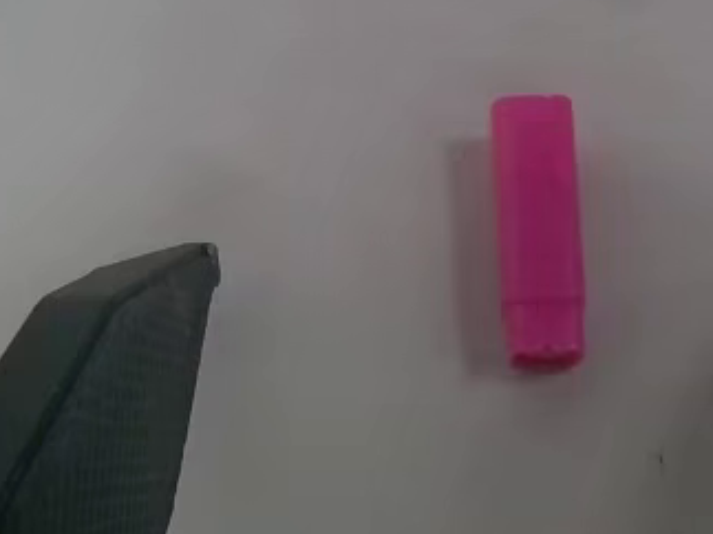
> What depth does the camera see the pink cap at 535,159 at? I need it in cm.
The pink cap at 535,159 has a depth from the camera of 10.5 centimeters.
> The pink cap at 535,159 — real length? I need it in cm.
The overall length of the pink cap at 535,159 works out to 3.3 centimeters.
